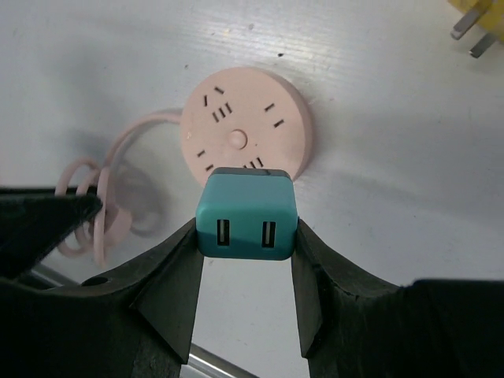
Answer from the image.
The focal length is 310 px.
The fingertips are 10.9 cm off the table.
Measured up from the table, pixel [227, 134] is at 2.9 cm.
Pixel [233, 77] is 2.8 cm above the table.
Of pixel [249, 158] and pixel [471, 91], pixel [249, 158] is higher.
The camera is 23.7 cm above the table.
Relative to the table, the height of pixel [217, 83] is 2.9 cm.
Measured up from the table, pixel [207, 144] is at 2.8 cm.
